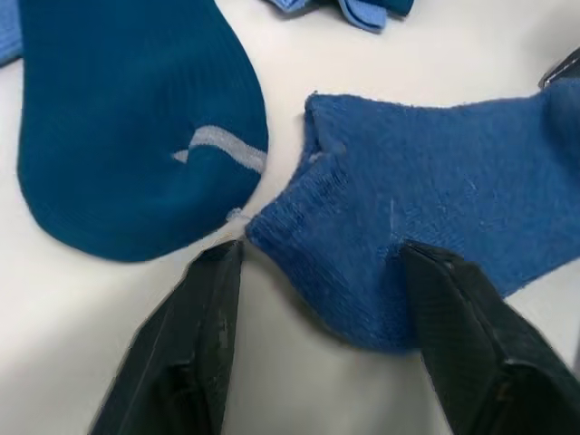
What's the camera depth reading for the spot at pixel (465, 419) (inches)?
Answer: 2.5
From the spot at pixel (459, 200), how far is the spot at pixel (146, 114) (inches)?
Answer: 4.0
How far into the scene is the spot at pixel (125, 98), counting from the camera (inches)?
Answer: 4.5
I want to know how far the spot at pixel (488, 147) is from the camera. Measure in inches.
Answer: 5.1
